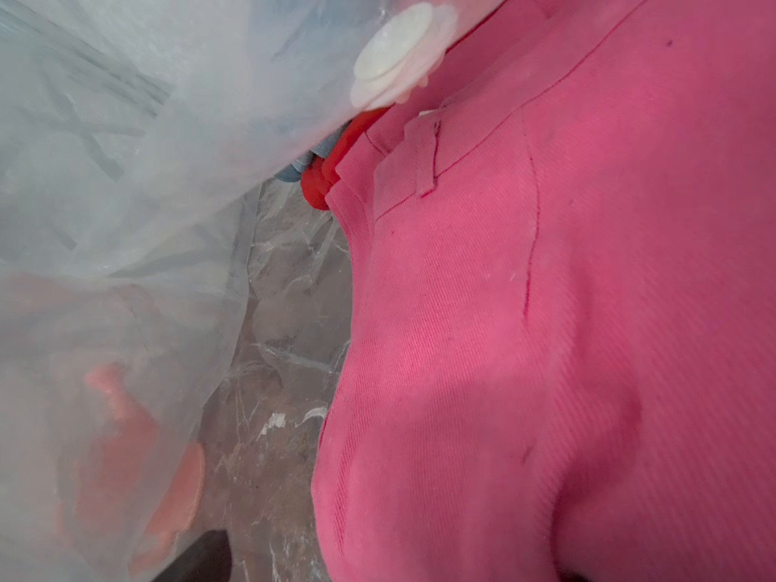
* **L/R of the pink cloth at pixel (577, 253) w.r.t. gripper:** right
* **forward gripper travel left to the pink cloth at pixel (577, 253) (centimetres):** 4
* **vertical aim offset for the pink cloth at pixel (577, 253), gripper frame (centimetres; positive means up):** 6
